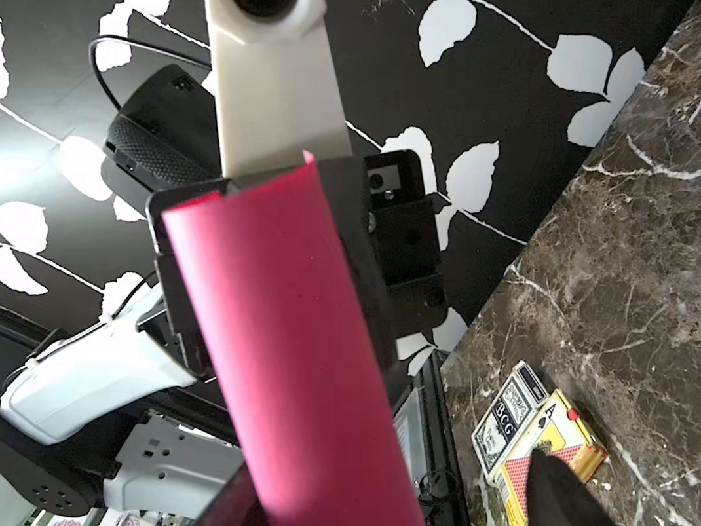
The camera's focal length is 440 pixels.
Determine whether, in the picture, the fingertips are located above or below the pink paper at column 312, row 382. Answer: below
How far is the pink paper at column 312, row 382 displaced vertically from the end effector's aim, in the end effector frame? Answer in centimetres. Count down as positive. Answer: -3.2
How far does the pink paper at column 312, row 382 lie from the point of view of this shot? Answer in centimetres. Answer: 7.4
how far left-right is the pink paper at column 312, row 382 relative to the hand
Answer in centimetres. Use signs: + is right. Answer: -1.4
